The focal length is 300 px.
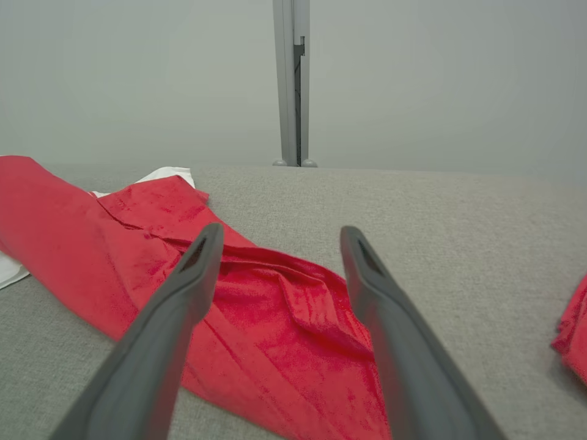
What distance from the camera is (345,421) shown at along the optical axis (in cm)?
14.9

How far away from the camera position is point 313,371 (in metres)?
0.17

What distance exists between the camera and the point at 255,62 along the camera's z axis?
621 mm

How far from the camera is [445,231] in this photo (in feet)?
0.92

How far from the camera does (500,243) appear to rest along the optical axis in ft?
0.87

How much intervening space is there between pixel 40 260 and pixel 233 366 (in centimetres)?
18.2

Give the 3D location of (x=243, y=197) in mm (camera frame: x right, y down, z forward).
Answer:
(-58, -26, 341)

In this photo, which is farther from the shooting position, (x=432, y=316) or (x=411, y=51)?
(x=411, y=51)

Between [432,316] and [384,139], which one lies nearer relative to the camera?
[432,316]

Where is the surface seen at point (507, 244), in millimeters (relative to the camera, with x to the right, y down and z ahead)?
(188, 21, 265)

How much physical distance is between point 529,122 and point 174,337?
2.533ft

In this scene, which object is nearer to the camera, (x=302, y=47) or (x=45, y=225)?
(x=45, y=225)

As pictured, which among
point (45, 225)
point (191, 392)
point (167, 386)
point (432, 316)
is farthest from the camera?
point (45, 225)

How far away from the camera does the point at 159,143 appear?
0.75m

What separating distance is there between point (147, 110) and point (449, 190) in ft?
2.23

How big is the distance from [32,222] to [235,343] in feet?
0.69

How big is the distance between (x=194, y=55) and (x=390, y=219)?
571mm

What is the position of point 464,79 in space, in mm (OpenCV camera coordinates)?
(336, -276, 587)

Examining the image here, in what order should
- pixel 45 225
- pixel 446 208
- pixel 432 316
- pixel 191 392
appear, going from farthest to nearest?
pixel 446 208
pixel 45 225
pixel 432 316
pixel 191 392

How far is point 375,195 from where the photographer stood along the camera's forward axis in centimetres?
34.4

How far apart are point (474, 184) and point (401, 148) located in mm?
333

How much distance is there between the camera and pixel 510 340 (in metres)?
0.19

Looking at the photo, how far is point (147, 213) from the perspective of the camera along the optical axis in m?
0.26
